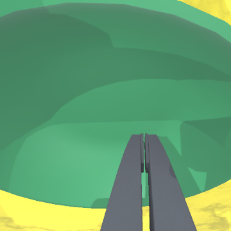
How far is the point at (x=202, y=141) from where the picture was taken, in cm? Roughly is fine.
~12cm
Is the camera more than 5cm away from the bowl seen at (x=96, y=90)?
yes
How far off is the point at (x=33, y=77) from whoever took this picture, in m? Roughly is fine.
~0.10m
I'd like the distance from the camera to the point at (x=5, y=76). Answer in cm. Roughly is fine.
~9cm
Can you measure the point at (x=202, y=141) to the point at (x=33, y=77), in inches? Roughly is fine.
~4in
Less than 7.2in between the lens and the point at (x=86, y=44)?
yes
